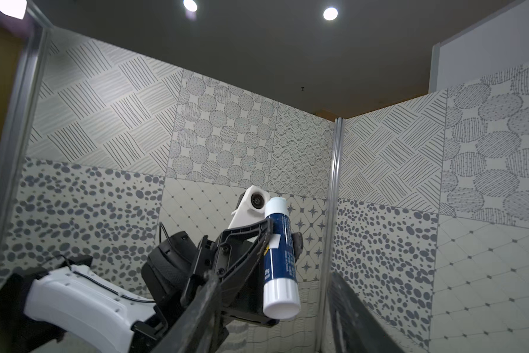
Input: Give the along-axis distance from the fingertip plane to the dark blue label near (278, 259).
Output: About 4.2 cm along the axis.
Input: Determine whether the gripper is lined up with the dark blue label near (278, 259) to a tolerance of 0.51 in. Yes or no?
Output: no
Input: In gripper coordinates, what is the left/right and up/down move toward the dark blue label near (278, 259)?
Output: It's 0.3 cm right and 3.1 cm down in the gripper's frame.
